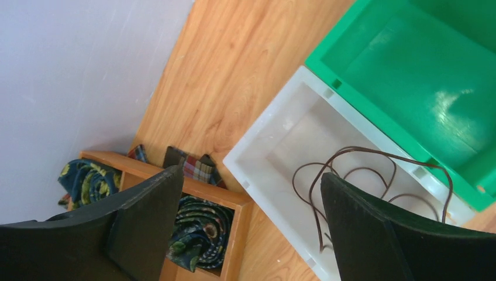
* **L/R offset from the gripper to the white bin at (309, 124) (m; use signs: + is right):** +0.064
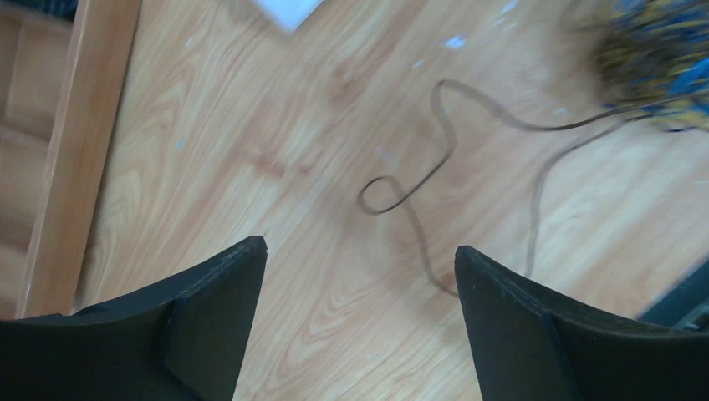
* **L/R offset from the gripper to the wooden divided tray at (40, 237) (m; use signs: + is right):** -0.239
